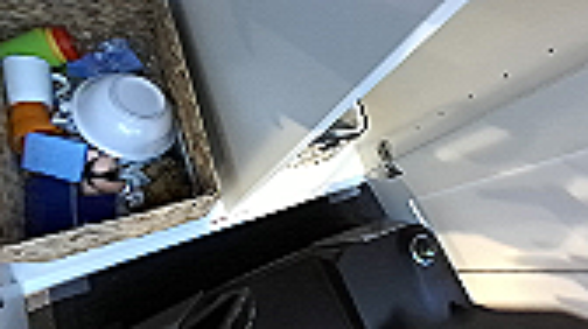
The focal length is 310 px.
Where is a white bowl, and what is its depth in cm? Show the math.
Pixel: (124, 113)
Opposite edges: (124, 75), (124, 159)
Apparent span = 159 - 75 = 84 px
Physical span ≈ 14.7 cm
Depth = focal length * physical span / apparent span = 310 * 14.7 / 84 = 54.2 cm
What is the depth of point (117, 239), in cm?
55.4
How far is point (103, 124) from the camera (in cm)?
53.7
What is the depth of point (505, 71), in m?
0.484
